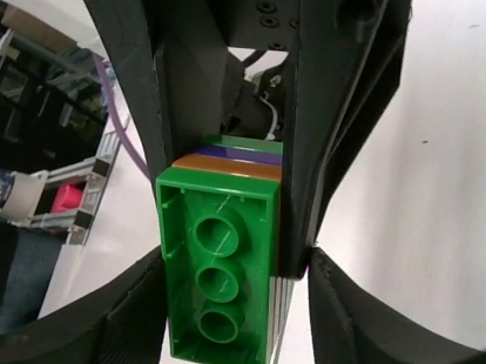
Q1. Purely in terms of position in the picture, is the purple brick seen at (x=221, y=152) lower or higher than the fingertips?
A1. higher

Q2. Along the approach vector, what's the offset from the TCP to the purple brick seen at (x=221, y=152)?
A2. 0.020 m

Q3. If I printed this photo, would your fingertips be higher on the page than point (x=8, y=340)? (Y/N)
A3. Y

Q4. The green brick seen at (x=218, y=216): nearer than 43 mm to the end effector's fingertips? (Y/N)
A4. Y

